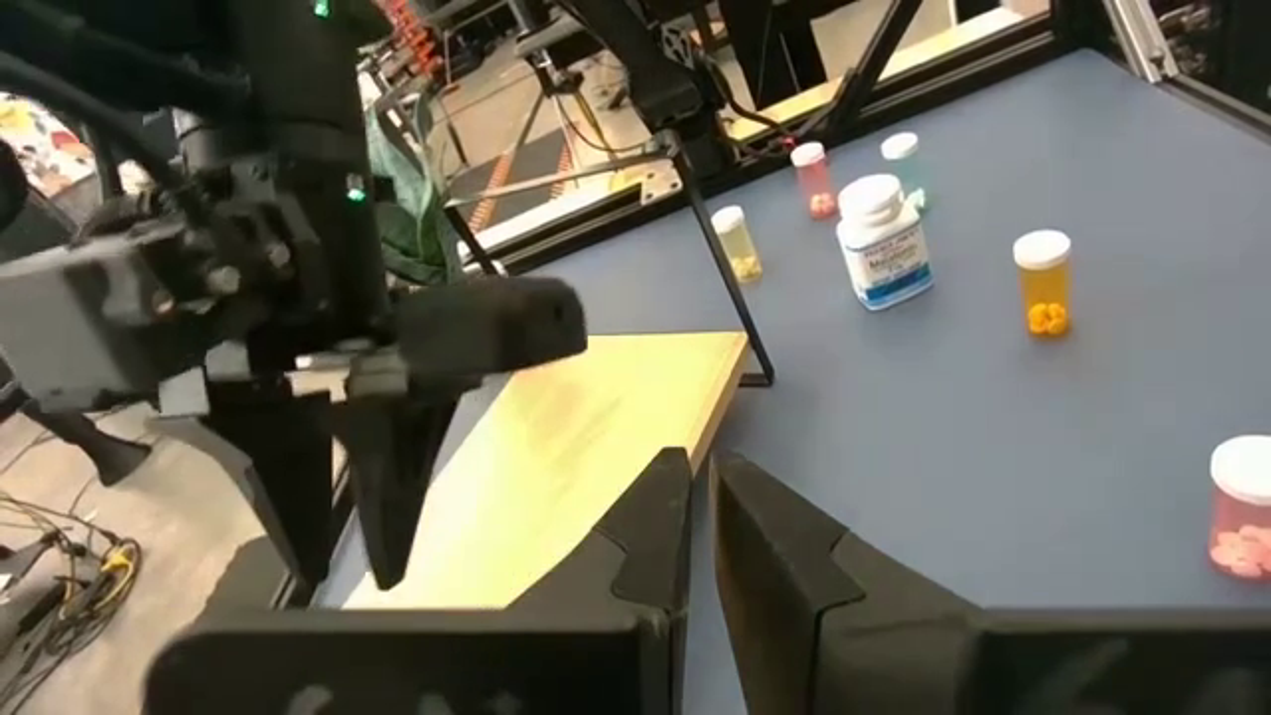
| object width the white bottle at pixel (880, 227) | 5.1 cm |
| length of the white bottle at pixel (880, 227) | 9.0 cm |
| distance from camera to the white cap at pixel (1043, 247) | 34.4 cm |
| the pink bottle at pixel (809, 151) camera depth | 54.3 cm |
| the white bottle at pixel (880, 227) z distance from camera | 41.6 cm |
